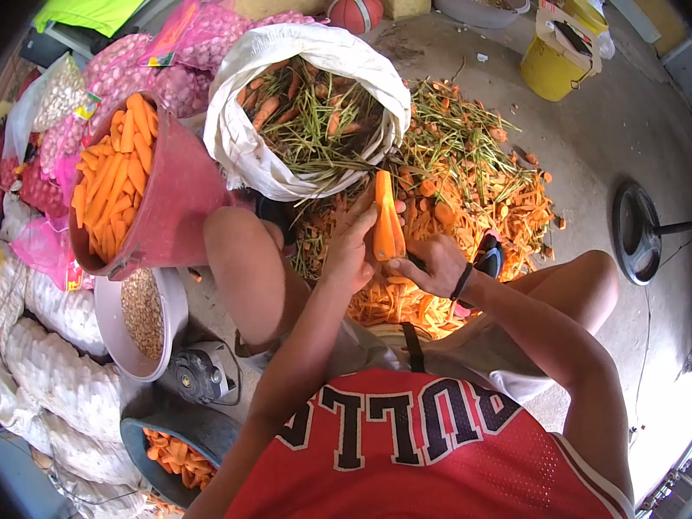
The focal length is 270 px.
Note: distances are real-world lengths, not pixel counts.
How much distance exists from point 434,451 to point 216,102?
70.6 cm

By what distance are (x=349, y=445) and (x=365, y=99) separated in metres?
0.736

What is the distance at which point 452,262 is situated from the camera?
0.339 metres

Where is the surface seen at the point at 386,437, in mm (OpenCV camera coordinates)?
(46, 210, 263)

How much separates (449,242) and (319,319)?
0.209 m

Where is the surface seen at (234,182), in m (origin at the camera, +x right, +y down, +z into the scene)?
(-0.318, -0.220, 0.690)

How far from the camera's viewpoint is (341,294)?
0.354 meters

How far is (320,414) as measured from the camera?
0.283 m

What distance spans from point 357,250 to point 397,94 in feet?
1.324

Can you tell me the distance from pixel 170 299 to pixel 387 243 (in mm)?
804

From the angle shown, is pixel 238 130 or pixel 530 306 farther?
pixel 238 130

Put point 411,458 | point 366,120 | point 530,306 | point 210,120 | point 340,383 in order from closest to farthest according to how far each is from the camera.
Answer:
point 411,458 → point 530,306 → point 340,383 → point 210,120 → point 366,120

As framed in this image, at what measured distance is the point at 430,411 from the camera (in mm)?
279

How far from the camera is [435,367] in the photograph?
0.393m

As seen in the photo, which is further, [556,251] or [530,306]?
[556,251]

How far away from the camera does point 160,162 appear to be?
0.388 metres

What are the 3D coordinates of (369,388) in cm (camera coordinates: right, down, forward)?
(3.1, 17.5, 33.1)

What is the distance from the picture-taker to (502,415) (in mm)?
214

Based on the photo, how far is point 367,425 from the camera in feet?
0.924

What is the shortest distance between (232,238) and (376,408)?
1.033 feet

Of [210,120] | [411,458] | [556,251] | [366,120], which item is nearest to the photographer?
[411,458]

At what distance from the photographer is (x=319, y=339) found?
346mm

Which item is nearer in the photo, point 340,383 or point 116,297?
point 340,383
